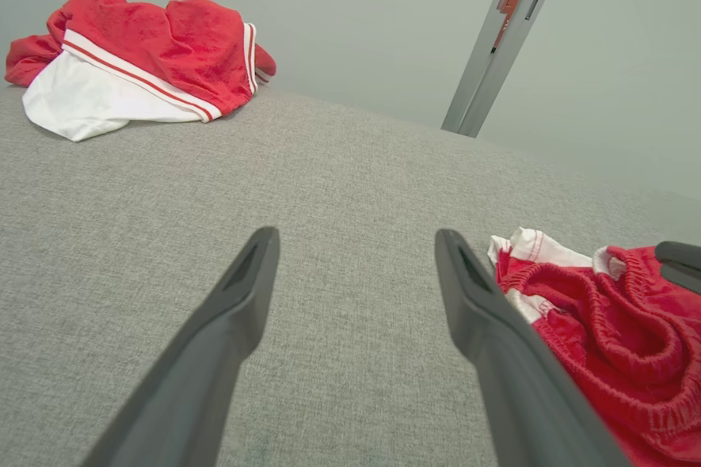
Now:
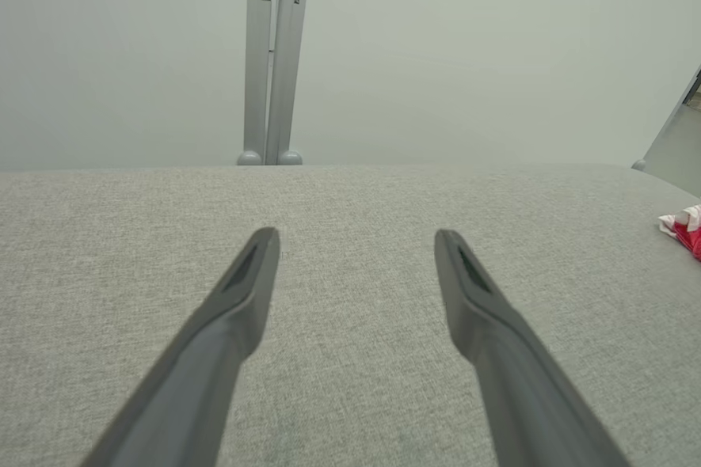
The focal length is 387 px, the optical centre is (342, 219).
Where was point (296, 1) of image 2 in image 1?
[529, 17]
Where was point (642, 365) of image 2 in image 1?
out of view
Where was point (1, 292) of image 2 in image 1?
[361, 159]
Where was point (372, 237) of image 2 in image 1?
[567, 201]
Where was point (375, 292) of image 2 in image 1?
[567, 229]
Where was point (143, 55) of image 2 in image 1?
[397, 39]
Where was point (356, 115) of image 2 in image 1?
[547, 122]
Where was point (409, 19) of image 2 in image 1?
[627, 48]
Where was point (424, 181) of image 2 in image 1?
[609, 182]
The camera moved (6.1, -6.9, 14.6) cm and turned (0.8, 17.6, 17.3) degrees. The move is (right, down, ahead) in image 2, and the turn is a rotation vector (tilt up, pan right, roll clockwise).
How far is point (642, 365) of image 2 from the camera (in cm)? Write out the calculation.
Match in image 1: out of view, so can't triangulate
Estimated depth ≈ 20.9 cm
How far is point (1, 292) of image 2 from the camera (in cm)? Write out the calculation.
Match in image 1: (361, 159)
Lens distortion: too large to triangulate
Estimated depth ≈ 17.6 cm
